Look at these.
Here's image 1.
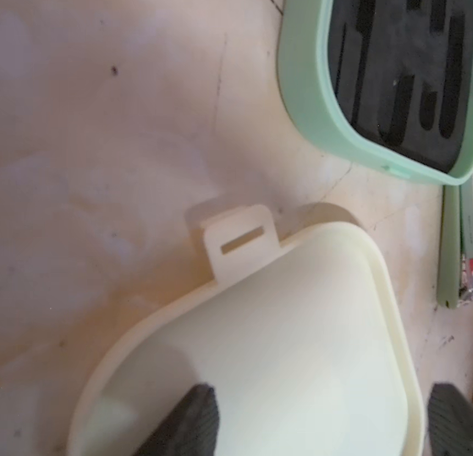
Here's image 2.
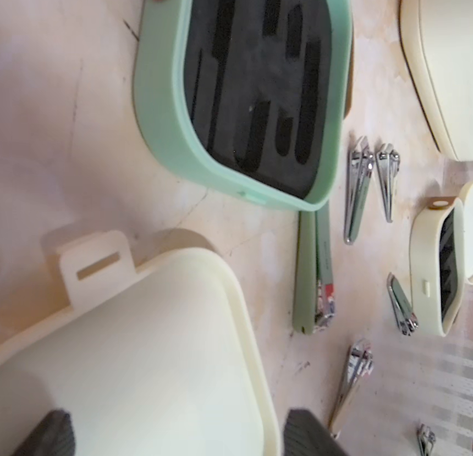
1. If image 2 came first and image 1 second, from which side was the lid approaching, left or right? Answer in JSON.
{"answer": "left"}
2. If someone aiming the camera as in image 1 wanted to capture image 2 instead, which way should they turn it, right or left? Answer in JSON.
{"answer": "right"}
